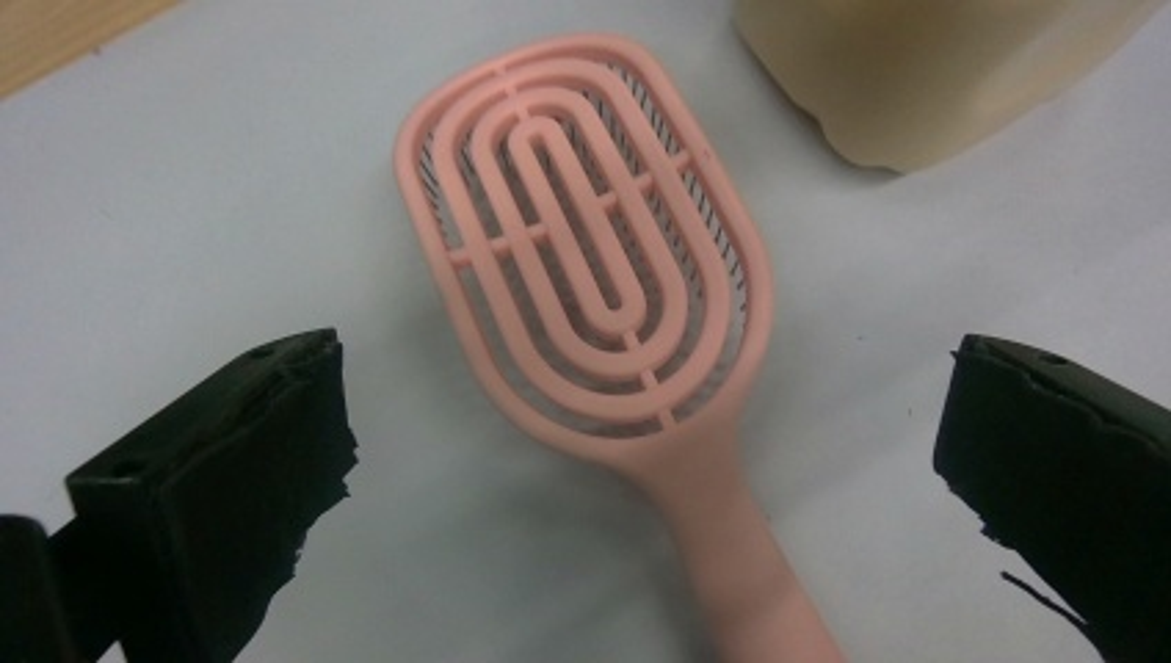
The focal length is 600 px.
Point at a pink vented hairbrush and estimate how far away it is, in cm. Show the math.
Position in the image: (595, 250)
Edges: (515, 420), (769, 318)
Apparent span = sqrt((769 - 515)^2 + (420 - 318)^2) = 274 px
Actual span ≈ 6.1 cm
Distance from the camera = focal length * actual span / apparent span = 600 * 6.1 / 274 = 13.4 cm
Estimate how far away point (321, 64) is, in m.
0.205
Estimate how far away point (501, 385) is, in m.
0.134
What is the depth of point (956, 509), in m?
0.147
